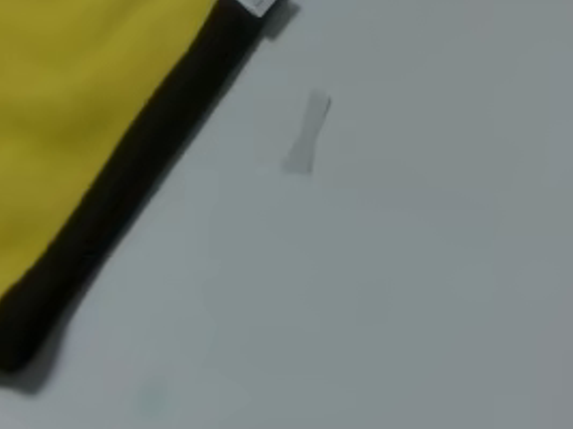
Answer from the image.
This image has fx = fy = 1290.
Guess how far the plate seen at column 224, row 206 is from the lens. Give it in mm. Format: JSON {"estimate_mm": null}
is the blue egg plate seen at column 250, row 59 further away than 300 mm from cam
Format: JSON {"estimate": null}
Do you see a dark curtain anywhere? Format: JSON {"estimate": false}
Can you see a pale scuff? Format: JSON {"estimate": true}
